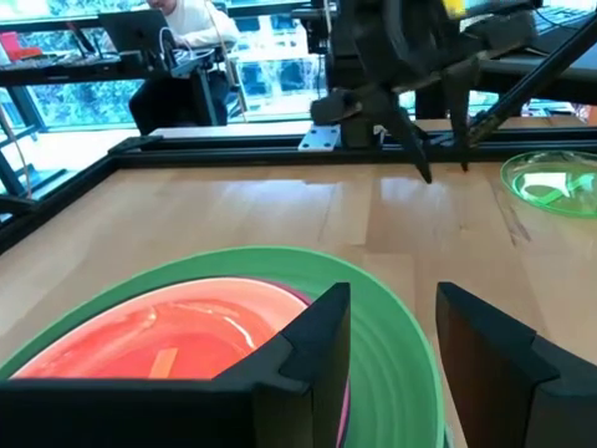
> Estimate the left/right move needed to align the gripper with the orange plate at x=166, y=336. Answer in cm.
11.8 centimetres left, approximately.
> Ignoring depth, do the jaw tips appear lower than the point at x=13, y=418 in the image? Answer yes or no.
No.
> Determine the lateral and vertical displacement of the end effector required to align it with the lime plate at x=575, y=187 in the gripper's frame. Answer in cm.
To line the gripper up with the lime plate at x=575, y=187 in its own frame, it should move 24.4 centimetres right and 5.8 centimetres down.
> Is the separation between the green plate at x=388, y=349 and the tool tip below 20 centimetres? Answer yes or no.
yes
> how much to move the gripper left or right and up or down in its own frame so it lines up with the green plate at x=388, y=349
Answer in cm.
The gripper should go 1.0 centimetres right and 9.8 centimetres down.
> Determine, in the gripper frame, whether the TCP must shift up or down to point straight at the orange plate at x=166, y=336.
You'd move down.
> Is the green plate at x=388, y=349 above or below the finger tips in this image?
In the image, the green plate at x=388, y=349 is below the finger tips.
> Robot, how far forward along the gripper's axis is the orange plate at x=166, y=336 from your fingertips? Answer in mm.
Roughly 97 millimetres ahead of the tips.
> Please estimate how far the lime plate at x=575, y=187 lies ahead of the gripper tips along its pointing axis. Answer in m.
Around 0.355 metres to go.
